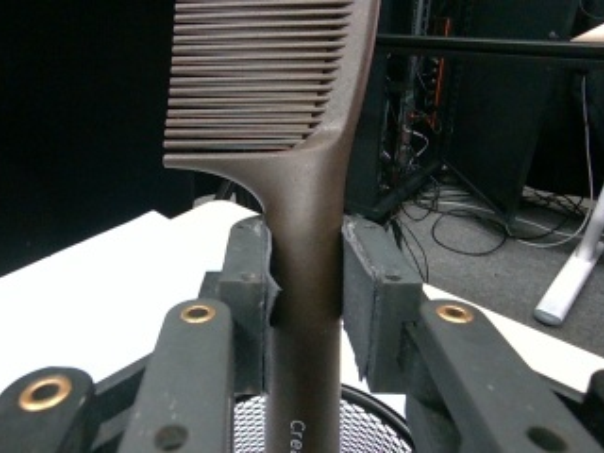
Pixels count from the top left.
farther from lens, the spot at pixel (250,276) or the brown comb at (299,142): the brown comb at (299,142)
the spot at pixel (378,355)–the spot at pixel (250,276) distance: 29 mm
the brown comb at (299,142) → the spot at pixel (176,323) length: 51 mm
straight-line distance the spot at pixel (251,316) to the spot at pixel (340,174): 41 mm
